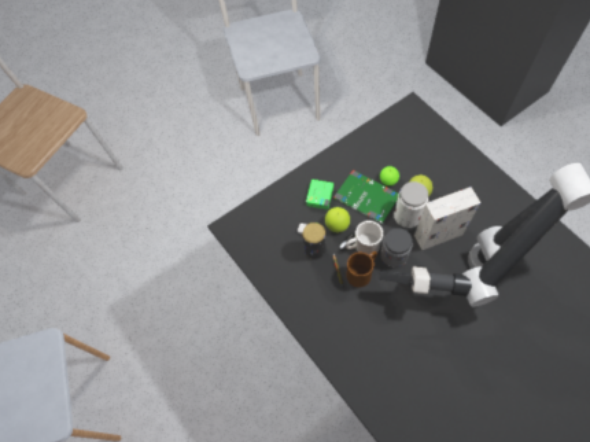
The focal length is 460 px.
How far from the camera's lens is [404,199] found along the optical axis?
134.8 cm

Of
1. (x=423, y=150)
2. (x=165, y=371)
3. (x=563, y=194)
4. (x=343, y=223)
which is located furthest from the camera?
(x=165, y=371)

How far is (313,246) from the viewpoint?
53.04 inches

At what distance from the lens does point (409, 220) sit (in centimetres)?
141.1

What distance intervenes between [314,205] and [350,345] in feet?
1.540

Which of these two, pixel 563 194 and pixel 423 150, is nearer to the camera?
pixel 563 194

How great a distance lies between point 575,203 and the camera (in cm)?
104.3

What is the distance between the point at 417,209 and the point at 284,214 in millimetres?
430

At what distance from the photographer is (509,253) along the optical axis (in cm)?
113.5

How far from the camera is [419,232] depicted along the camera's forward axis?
1.393 metres

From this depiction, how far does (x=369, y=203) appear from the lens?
58.98 inches

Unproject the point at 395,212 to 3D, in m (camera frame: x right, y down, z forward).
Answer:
(0.323, -0.028, 1.446)

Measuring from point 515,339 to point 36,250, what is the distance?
7.892ft

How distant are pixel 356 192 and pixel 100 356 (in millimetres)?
1472

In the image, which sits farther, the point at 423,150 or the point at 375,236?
the point at 423,150

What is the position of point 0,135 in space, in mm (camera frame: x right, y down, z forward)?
(-1379, -397, 2371)

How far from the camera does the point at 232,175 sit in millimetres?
2733
